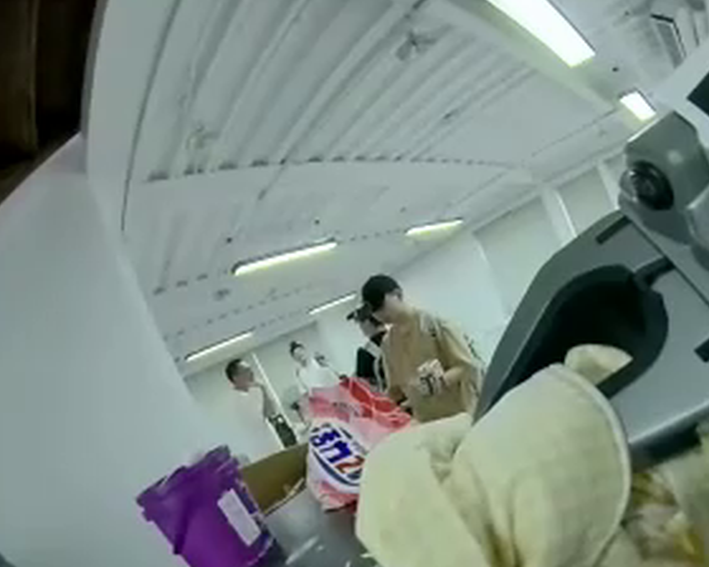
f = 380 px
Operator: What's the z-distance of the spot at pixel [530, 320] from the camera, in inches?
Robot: Estimated at 5.4 inches.
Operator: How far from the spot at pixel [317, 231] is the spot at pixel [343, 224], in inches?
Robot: Approximately 11.3 inches.
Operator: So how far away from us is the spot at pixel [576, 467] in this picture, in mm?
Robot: Around 78 millimeters.
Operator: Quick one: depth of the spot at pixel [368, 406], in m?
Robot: 0.509 meters or so.
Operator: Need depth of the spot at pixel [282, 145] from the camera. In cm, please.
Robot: It's 276.1 centimeters away.
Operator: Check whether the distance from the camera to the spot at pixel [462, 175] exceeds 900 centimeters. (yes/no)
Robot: No
